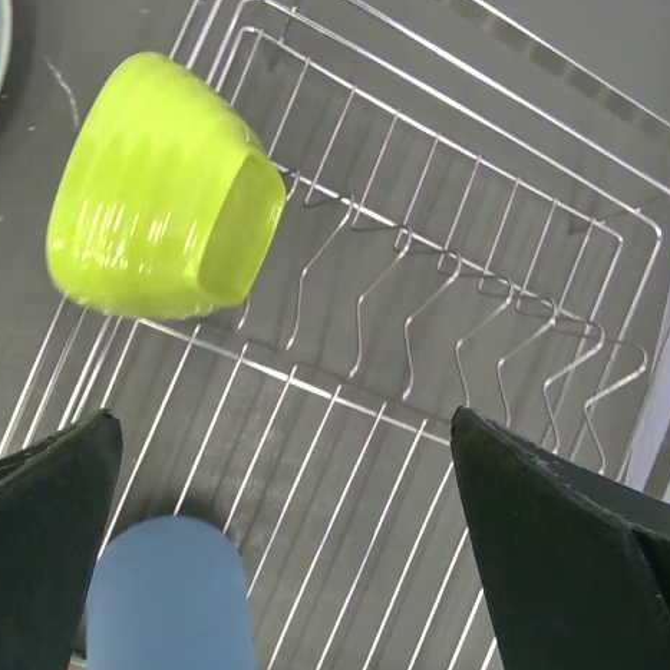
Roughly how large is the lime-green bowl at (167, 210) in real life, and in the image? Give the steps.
Actual size ~ 8.9 cm
Edge pixels: (124, 314), (213, 91)
Size in pixels = sqrt((213 - 124)**2 + (314 - 91)**2) = 240 px
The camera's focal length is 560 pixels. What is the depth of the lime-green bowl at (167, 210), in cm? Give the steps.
Depth = focal length * actual size / size in pixels = 560 * 8.9 / 240 = 20.8 cm
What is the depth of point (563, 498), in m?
0.09
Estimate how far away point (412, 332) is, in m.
0.36
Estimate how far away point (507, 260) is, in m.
0.37
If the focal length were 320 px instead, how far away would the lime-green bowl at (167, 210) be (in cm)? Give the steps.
Depth = focal length * actual size / size in pixels = 320 * 8.9 / 240 = 11.9 cm
